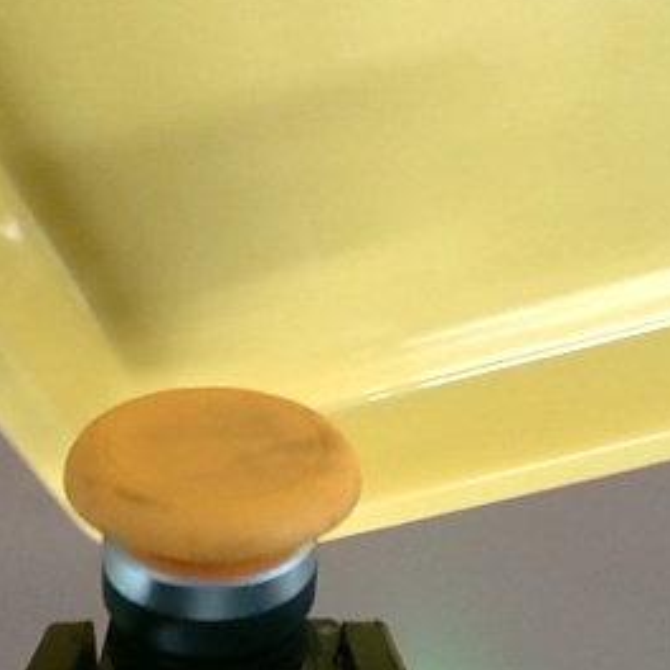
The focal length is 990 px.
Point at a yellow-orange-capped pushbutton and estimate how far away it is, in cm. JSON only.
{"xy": [209, 483], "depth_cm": 12.4}
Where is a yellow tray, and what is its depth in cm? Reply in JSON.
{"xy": [564, 92], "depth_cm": 21.9}
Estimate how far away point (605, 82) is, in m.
0.218
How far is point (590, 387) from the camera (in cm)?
27.6
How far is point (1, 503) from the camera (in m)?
0.307
